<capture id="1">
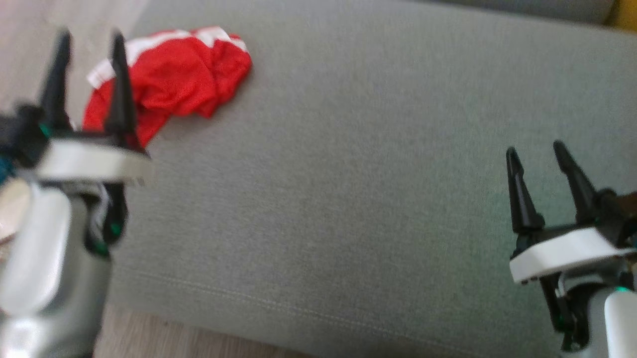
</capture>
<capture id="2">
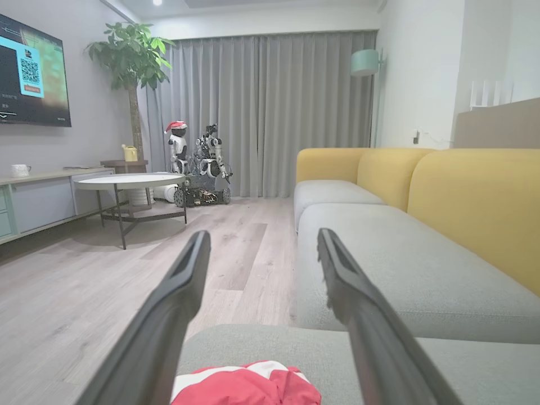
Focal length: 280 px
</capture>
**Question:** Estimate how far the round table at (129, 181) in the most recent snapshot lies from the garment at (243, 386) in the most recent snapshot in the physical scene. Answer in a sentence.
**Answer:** The distance from the garment at (243, 386) in the most recent snapshot to the round table at (129, 181) in the most recent snapshot is 1.89 m.

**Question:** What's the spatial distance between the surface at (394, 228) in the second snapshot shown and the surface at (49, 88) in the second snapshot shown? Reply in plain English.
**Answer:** Straight-line distance, the surface at (394, 228) in the second snapshot shown to the surface at (49, 88) in the second snapshot shown: 2.75 m.

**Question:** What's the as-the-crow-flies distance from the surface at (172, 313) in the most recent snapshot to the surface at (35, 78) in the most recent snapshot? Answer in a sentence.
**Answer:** The surface at (172, 313) in the most recent snapshot and the surface at (35, 78) in the most recent snapshot sit about 2.85 m from each other.

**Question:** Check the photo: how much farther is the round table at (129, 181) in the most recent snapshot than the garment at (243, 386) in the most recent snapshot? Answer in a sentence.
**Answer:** Seen from the camera, the round table at (129, 181) in the most recent snapshot lies further off than the garment at (243, 386) in the most recent snapshot by about 1.60 m.

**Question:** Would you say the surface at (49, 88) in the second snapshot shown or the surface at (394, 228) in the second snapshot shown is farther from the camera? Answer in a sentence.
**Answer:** Comparing the surface at (49, 88) in the second snapshot shown with the surface at (394, 228) in the second snapshot shown, the object at greater depth is the surface at (49, 88) in the second snapshot shown.

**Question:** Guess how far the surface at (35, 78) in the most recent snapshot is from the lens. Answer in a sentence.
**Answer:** The surface at (35, 78) in the most recent snapshot appears at a camera distance of 2.05 m.

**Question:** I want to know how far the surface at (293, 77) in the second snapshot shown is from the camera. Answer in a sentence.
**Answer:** The depth of the surface at (293, 77) in the second snapshot shown is 3.68 m.

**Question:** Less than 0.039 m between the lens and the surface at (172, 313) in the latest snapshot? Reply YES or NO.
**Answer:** NO

